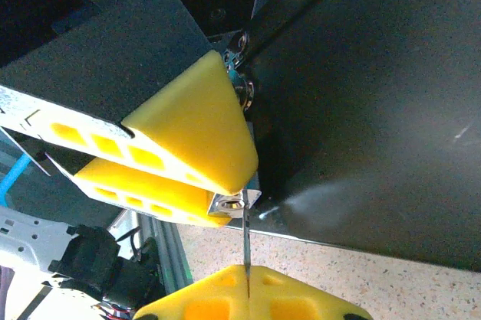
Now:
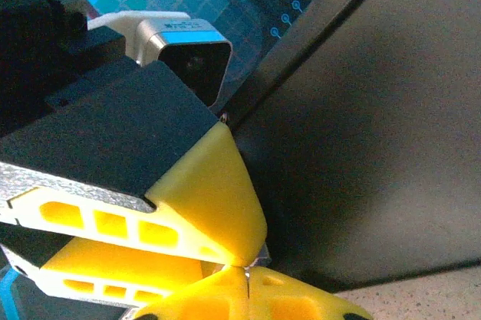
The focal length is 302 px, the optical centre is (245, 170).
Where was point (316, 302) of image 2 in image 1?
on the gripper
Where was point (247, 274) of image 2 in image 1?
moved
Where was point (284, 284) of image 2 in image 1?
on the gripper
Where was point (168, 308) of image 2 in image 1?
on the gripper
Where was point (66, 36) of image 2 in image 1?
out of view
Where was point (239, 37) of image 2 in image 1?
out of view
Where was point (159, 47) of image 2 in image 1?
out of view
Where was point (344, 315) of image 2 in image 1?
on the gripper
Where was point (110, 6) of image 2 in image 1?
out of view
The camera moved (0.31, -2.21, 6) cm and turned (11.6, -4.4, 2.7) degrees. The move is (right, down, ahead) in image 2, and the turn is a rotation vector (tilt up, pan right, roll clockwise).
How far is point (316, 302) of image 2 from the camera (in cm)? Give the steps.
Match in image 1: it moves with the camera, so can't triangulate
Depth: about 6.9 cm
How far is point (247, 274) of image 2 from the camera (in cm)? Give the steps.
Match in image 1: it moved, so can't triangulate
Depth: about 8.4 cm
